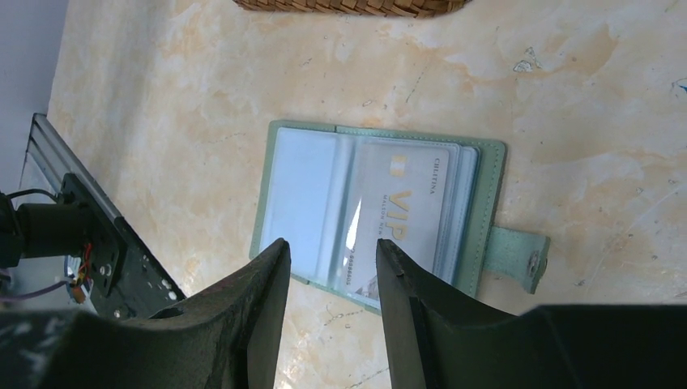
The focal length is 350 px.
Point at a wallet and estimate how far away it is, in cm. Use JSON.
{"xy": [364, 185], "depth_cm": 20.0}
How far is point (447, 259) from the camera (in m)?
0.174
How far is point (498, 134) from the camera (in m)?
0.169
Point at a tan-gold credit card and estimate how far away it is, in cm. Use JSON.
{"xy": [402, 170], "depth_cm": 18.8}
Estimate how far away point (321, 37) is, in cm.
23.5
